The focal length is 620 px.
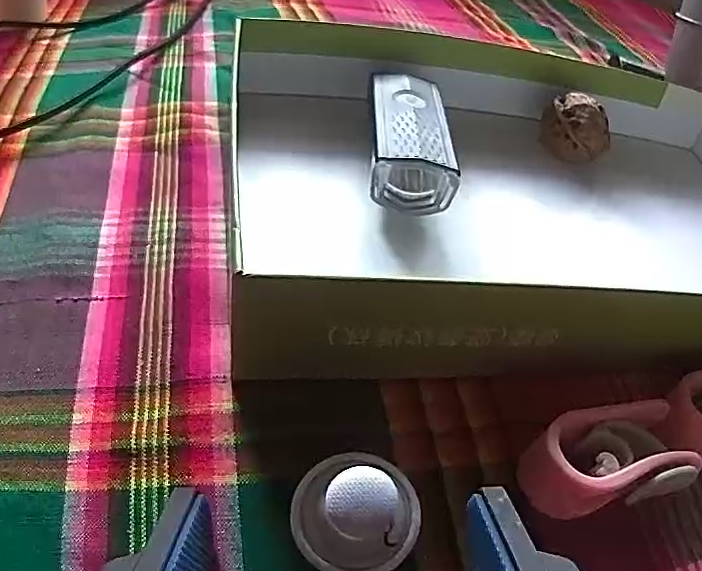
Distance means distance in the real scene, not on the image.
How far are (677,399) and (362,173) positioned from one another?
0.418ft

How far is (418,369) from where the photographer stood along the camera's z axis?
152mm

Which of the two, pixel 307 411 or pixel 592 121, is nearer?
pixel 307 411

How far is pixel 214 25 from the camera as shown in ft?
0.98

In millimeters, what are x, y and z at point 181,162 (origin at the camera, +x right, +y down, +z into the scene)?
(-59, -44, 208)

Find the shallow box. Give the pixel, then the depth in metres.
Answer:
(539, 332), 0.147 metres

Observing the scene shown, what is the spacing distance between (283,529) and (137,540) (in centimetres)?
3.1

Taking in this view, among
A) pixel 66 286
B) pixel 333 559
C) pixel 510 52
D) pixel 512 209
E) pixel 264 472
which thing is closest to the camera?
pixel 333 559

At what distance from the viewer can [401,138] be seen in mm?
194

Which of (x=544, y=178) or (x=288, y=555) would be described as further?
(x=544, y=178)

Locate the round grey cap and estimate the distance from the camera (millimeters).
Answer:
[356, 514], 99 millimeters

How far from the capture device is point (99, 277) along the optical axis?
16.5 centimetres

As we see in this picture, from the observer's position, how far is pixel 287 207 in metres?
0.19

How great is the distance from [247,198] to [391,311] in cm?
8.0

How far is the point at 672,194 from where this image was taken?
251mm

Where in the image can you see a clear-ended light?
(411,144)

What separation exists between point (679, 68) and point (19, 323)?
1.190 feet

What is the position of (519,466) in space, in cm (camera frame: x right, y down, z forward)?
(4.0, 4.2, 13.8)

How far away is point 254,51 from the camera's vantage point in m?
0.23

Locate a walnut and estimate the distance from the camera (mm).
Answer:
(576, 124), 235 mm

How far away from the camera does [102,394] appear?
0.14m
